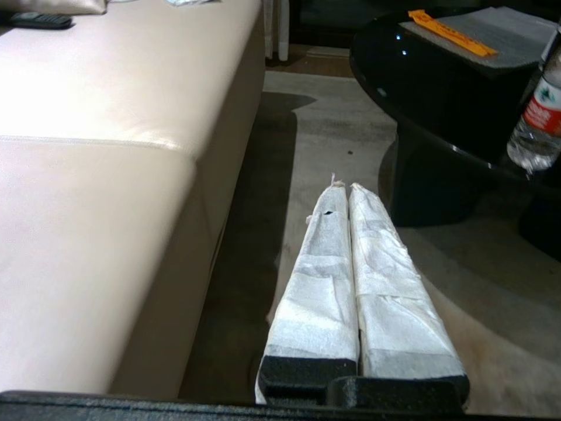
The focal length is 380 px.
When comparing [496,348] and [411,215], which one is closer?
[496,348]

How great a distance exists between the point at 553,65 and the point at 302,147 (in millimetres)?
891

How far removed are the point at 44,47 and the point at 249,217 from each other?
1.869 ft

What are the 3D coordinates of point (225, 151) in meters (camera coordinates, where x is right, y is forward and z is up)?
(-0.102, 0.732, 0.112)

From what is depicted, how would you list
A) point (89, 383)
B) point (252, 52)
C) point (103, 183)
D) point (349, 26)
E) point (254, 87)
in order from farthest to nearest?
point (349, 26) > point (254, 87) > point (252, 52) > point (103, 183) > point (89, 383)

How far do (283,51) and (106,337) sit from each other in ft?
5.468

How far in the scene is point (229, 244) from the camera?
0.973 meters

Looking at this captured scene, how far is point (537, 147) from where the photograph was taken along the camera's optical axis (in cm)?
49.1

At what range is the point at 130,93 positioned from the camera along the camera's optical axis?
65.3 centimetres

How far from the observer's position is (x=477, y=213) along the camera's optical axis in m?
1.070

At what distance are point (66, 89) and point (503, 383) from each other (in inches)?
38.44

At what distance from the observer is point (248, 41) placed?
0.876 m

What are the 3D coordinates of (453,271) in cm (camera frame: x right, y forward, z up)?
(43.5, 91.9, -15.4)

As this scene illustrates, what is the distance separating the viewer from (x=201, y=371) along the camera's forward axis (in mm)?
743

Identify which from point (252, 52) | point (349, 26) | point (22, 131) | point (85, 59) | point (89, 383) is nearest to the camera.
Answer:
point (89, 383)

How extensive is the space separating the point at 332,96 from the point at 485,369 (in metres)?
1.160

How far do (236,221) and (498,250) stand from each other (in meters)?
0.708

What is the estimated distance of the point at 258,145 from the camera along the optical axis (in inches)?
50.94

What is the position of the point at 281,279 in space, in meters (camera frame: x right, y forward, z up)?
(0.003, 0.897, -0.165)

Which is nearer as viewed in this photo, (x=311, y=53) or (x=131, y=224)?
(x=131, y=224)

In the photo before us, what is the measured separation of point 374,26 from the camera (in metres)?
0.914

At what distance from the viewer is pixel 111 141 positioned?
564mm

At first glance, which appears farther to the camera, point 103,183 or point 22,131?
point 22,131
